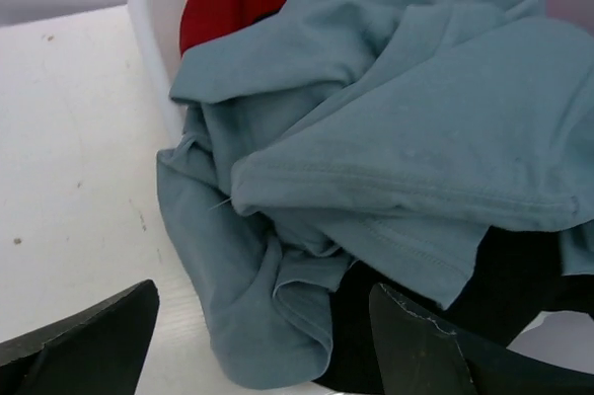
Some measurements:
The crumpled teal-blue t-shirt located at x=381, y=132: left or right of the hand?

right

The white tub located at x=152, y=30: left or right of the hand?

left

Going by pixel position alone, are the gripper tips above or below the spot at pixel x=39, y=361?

above

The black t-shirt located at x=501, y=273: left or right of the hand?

right

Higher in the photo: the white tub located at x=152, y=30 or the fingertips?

the white tub located at x=152, y=30

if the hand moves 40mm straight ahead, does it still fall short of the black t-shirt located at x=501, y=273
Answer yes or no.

yes

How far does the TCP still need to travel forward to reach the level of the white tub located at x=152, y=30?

232mm

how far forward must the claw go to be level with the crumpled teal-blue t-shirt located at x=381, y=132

86mm

